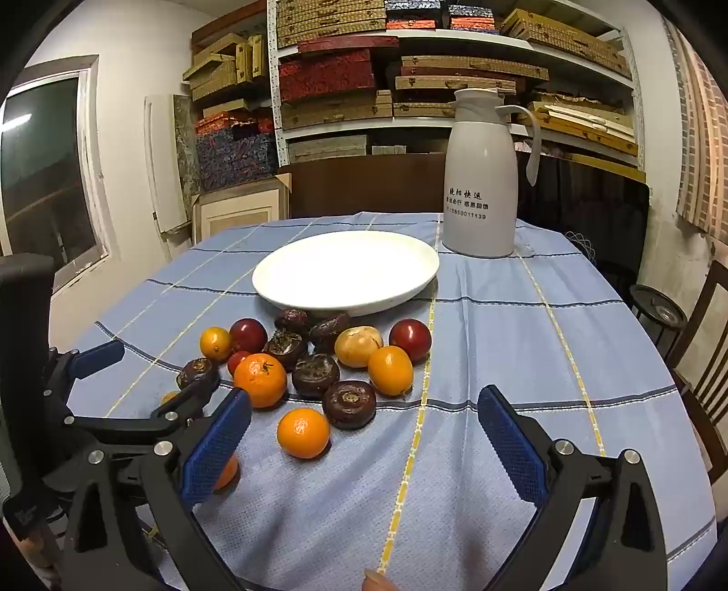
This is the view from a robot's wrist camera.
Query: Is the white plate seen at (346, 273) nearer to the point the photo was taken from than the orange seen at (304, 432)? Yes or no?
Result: no
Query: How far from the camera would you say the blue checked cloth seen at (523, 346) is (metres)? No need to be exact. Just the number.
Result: 0.25
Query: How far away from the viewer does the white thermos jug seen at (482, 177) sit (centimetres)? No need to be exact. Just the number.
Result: 38
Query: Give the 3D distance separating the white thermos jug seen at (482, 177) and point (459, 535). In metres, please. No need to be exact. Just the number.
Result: 0.45
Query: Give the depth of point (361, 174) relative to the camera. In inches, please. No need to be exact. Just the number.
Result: 46
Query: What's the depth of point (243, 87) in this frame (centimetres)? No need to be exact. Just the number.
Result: 111
